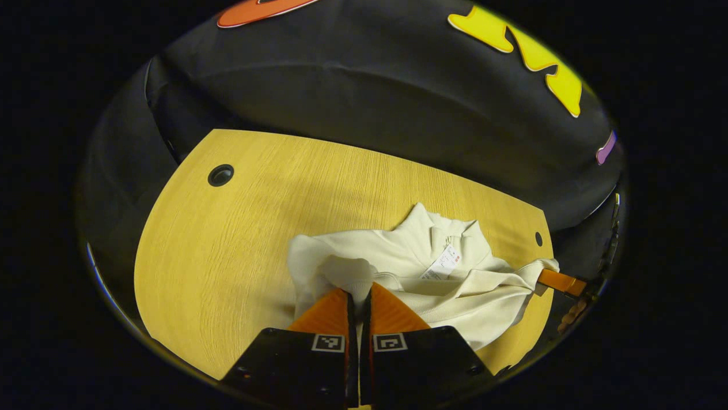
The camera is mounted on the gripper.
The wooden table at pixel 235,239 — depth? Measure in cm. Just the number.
21.3
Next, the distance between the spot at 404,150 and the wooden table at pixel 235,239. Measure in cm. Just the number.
35.4
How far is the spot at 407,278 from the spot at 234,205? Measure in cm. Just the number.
29.1
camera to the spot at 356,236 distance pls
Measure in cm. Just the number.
24.8
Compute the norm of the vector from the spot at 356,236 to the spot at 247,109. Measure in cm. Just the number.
36.3
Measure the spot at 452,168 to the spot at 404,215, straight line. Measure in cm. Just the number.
19.7
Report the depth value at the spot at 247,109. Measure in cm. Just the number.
28.0
